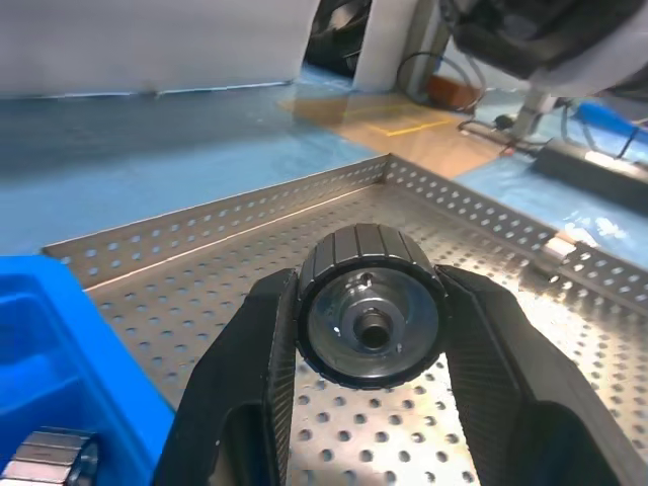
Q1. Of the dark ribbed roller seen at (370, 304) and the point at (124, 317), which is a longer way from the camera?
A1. the point at (124, 317)

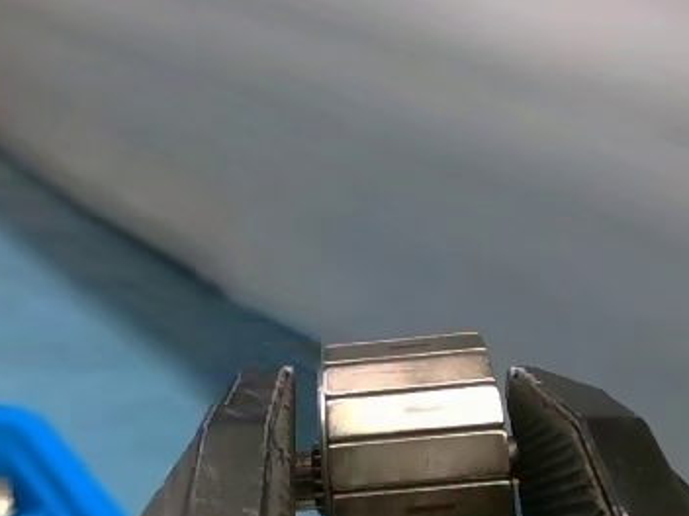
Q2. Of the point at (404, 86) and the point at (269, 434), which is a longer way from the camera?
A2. the point at (404, 86)

